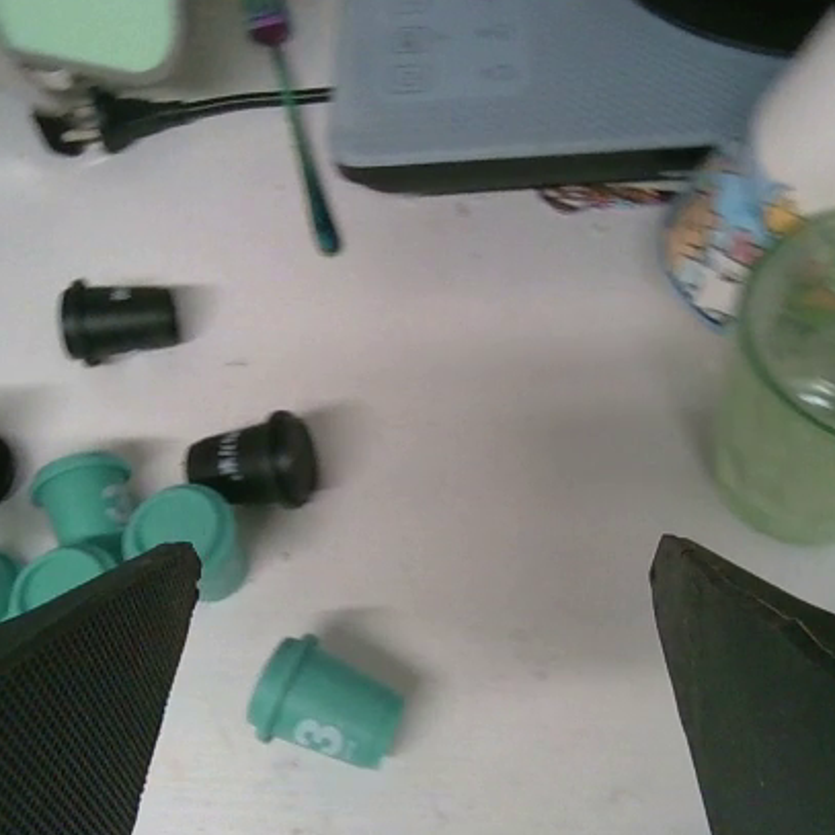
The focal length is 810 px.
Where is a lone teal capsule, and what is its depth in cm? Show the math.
Position in the image: (319, 704)
Endpoints: (259, 675), (396, 736)
Span in pixels = sqrt((396 - 259)**2 + (736 - 675)**2) = 150 px
Physical span ~ 4.6 cm
Distance from the camera = focal length * physical span / span in pixels = 810 * 4.6 / 150 = 24.8 cm
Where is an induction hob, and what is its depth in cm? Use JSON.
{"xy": [544, 72], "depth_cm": 33.3}
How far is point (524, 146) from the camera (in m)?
0.316
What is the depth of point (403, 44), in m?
0.350
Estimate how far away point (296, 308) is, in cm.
35.1
